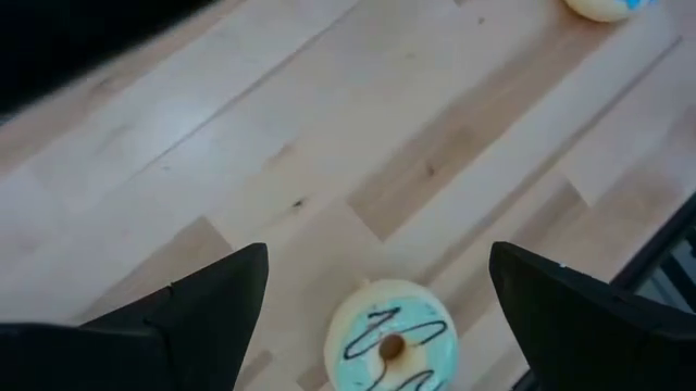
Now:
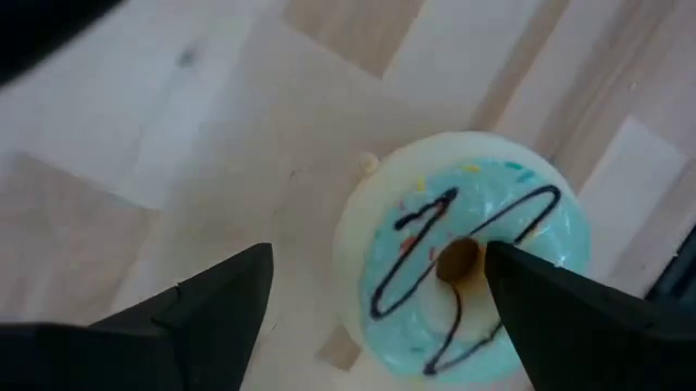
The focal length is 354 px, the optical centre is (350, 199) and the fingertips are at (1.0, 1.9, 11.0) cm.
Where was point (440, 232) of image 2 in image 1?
[387, 326]
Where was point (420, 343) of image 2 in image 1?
[361, 380]
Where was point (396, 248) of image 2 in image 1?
[364, 326]
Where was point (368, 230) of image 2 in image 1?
[355, 313]
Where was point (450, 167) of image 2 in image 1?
[400, 296]
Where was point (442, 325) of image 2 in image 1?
[374, 374]
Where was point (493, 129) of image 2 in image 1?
[430, 282]
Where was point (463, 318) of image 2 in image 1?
[385, 376]
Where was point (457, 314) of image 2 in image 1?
[383, 372]
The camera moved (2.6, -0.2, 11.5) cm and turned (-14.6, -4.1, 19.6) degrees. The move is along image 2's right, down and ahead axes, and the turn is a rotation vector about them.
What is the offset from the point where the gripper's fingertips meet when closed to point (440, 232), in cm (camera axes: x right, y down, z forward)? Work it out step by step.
Match in image 1: (387, 326)
Lens distortion: small
With the camera's turn undone = (387, 326) rotated by (14.6, 4.1, -19.6) degrees = (434, 211)
Disparity in y = 211 - 232 = -21 px
Pixels from centre = 211 - 199 = 12 px
Depth = (focal length * move down - pixels from centre * move ahead) / disparity = (354 * (-0.2) - 12 * 11.5) / (-21) = (-70.8 - 138) / (-21) = -208.8 / (-21) = 9.9 cm
Right of the camera = (x - centre x) * depth / focal length = (440 - 350) * 9.9 / 354 = 2.5 cm
Down from the camera = (y - centre y) * depth / focal length = (232 - 199) * 9.9 / 354 = 0.9 cm
From the fingertips = (right, down, depth) - fingertips = (2.5, 0.9, 9.9) - (1.0, 1.9, 11.0) = (1.5, -1.0, -1.1) cm
Between the fingers? maybe
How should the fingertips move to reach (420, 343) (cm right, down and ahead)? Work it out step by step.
Match in image 1: (361, 380)
Lens distortion: small
With the camera's turn undone = (361, 380) rotated by (14.6, 4.1, -19.6) degrees = (425, 263)
Disparity in y = 263 - 343 = -80 px
Pixels from centre = 263 - 199 = 64 px
Depth = (focal length * move down - pixels from centre * move ahead) / disparity = (354 * (-0.2) - 64 * 11.5) / (-80) = (-70.8 - 736) / (-80) = -806.8 / (-80) = 10.1 cm
Right of the camera = (x - centre x) * depth / focal length = (420 - 350) * 10.1 / 354 = 2.0 cm
Down from the camera = (y - centre y) * depth / focal length = (343 - 199) * 10.1 / 354 = 4.1 cm
From the fingertips = (right, down, depth) - fingertips = (2.0, 4.1, 10.1) - (1.0, 1.9, 11.0) = (1.0, 2.2, -0.9) cm
Between the fingers? no
